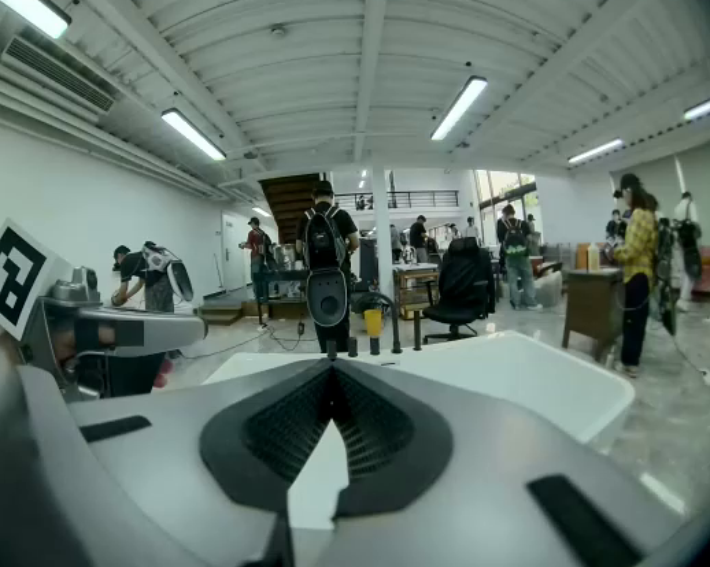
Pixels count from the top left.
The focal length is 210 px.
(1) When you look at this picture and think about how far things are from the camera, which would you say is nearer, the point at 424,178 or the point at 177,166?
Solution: The point at 177,166.
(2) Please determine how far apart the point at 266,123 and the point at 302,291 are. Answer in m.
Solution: About 2.66 m.
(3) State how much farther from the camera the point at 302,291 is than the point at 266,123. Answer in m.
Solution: About 1.42 m.
